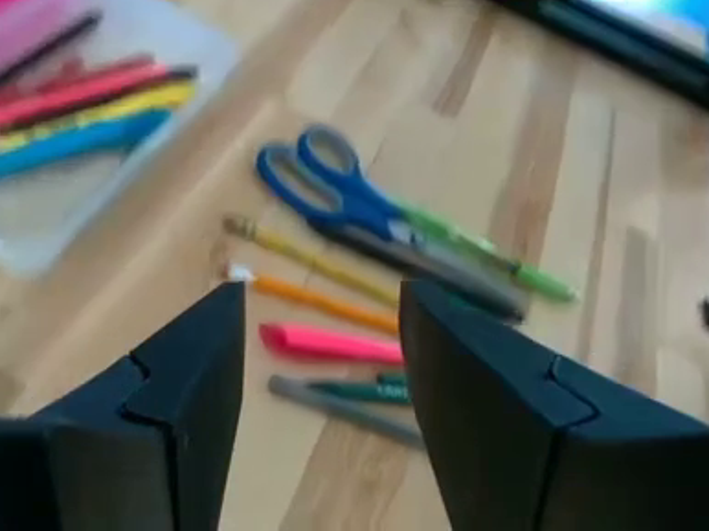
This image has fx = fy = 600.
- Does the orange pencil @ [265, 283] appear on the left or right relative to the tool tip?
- Going by the photo, left.
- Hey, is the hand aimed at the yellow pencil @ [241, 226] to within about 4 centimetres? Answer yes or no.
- no
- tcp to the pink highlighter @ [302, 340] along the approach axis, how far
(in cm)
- 17.7 centimetres forward.
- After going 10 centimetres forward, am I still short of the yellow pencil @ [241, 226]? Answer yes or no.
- yes
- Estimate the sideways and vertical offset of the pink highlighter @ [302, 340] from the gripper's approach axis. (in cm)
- Move the gripper 0.5 centimetres right and 12.0 centimetres down.
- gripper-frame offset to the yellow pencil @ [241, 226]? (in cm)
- The TCP reaches the yellow pencil @ [241, 226] after a tool-frame translation of 3.0 centimetres left, 7.9 centimetres down and 23.7 centimetres forward.
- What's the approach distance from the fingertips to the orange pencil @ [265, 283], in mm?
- I'd say 206 millimetres.
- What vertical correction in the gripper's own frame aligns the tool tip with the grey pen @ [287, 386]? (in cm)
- The up/down offset of the grey pen @ [287, 386] from the tool axis, in the gripper's own frame, is 13.4 centimetres down.
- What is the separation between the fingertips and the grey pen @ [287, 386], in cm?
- The gap is 20.6 centimetres.
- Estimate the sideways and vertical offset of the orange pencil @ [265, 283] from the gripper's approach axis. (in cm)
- The alignment correction needed for the orange pencil @ [265, 283] in the tool frame is 1.5 centimetres left and 10.1 centimetres down.
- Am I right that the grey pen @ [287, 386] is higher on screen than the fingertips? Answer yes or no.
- No.
